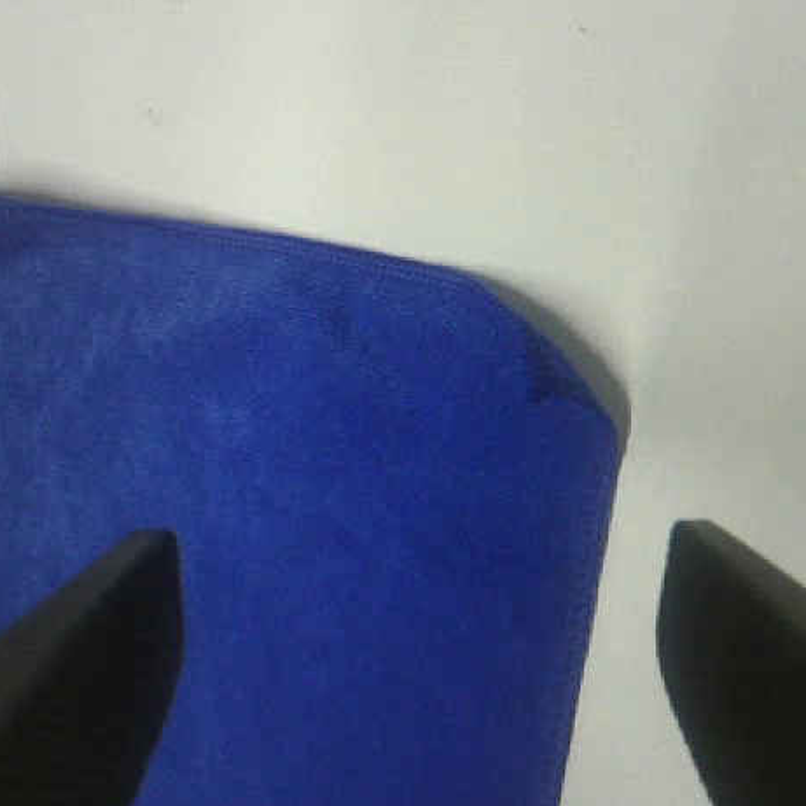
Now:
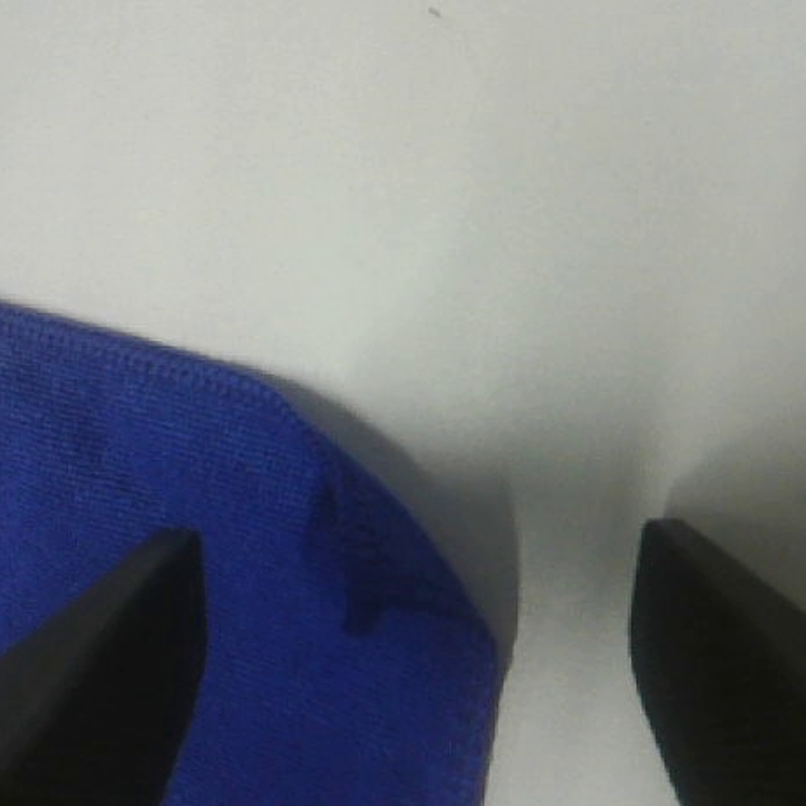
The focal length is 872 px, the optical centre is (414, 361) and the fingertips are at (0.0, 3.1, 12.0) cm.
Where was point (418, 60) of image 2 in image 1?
[572, 60]
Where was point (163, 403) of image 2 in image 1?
[392, 292]
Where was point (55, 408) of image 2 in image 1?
[318, 300]
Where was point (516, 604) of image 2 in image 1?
[624, 396]
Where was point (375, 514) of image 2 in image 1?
[537, 351]
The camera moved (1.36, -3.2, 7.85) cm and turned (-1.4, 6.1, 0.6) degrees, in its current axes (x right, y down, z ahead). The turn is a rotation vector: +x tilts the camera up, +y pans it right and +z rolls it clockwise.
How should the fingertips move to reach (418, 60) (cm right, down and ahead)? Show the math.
Match in image 1: (572, 60)
Lens distortion: small
Without the rotation = (572, 60) rotated by (1.4, -6.1, -0.6) degrees = (475, 39)
Shift in x = 475 - 418 = 57 px
Pixels from centre = 475 - 414 = 61 px
Depth = (focal length · move right - pixels from centre · move ahead) / shift = (872 · 1.36 - 61 · 7.85) / 57 = (1185.92 - 478.85) / 57 = 707.07 / 57 = 12.4 cm
Right of the camera = (x - centre x) · depth / focal length = (418 - 414) · 12.4 / 872 = 0.1 cm
Down from the camera = (y - centre y) · depth / focal length = (60 - 361) · 12.4 / 872 = -4.3 cm
From the fingertips = (right, down, depth) - fingertips = (0.1, -4.3, 12.4) - (0.0, 3.1, 12.0) = (0.1, -7.4, 0.4) cm
Between the fingers? no
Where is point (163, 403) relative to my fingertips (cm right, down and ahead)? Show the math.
Match in image 1: (392, 292)
Lens distortion: small
Without the rotation = (392, 292) rotated by (1.4, -6.1, -0.6) degrees = (297, 271)
Shift in x = 297 - 163 = 134 px
Pixels from centre = 297 - 414 = -117 px
Depth = (focal length · move right - pixels from centre · move ahead) / shift = (872 · 1.36 - (-117) · 7.85) / 134 = (1185.92 - (-918.45)) / 134 = 2104.37 / 134 = 15.7 cm
Right of the camera = (x - centre x) · depth / focal length = (163 - 414) · 15.7 / 872 = -4.5 cm
Down from the camera = (y - centre y) · depth / focal length = (403 - 361) · 15.7 / 872 = 0.8 cm
From the fingertips = (right, down, depth) - fingertips = (-4.5, 0.8, 15.7) - (0.0, 3.1, 12.0) = (-4.5, -2.3, 3.7) cm
Between the fingers? no
